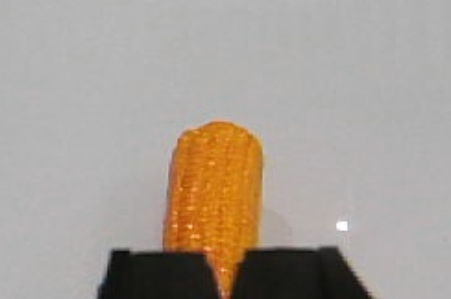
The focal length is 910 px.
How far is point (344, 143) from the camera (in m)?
0.51
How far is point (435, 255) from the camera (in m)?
0.41
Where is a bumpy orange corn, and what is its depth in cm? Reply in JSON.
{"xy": [215, 176], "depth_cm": 40.7}
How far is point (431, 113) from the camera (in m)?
0.53
